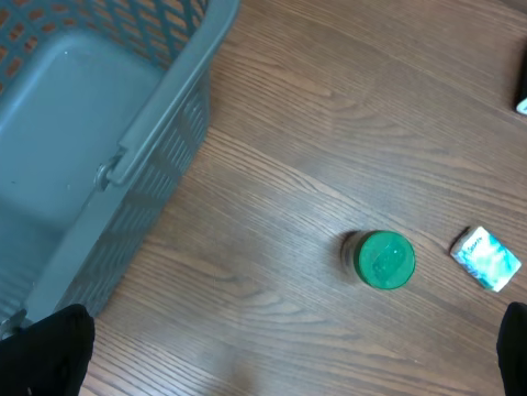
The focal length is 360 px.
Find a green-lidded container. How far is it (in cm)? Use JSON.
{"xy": [377, 251], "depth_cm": 39.5}
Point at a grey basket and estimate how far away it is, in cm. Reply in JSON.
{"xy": [71, 88], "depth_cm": 46.9}
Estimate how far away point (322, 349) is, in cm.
46.2
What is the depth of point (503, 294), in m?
0.49
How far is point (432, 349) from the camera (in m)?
0.47
